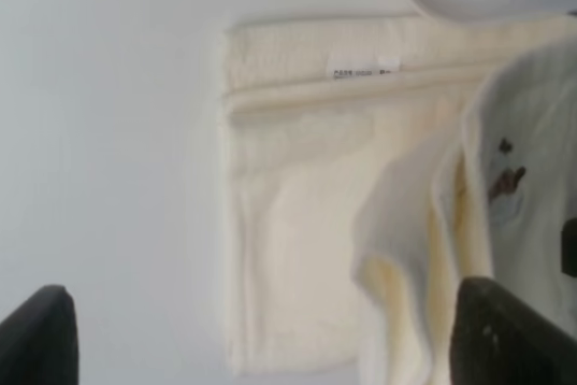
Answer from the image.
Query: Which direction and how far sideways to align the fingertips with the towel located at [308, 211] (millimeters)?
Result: Estimate: 25 mm right.
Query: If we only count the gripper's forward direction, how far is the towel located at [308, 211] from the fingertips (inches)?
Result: Estimated 4.9 in.
